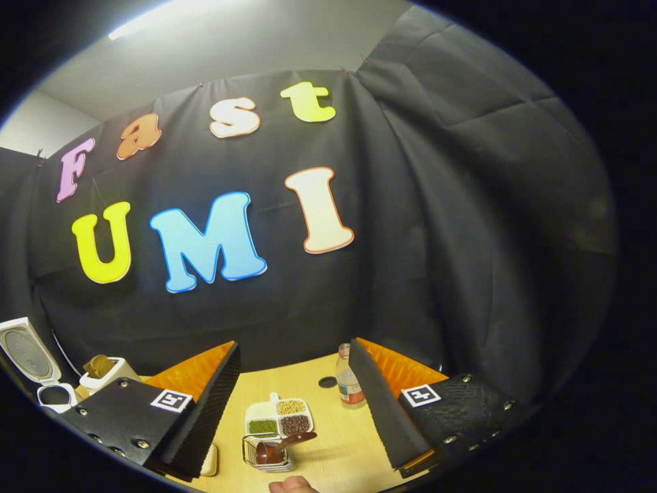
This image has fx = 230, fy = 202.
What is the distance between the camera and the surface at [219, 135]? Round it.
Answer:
Approximately 63cm.
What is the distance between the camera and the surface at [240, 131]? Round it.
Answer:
Approximately 66cm.
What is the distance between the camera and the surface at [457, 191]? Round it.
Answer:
Approximately 59cm.
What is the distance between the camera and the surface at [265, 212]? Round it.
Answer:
Approximately 65cm.
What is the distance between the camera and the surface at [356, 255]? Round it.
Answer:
Approximately 72cm.
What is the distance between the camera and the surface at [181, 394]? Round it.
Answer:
Approximately 6cm.
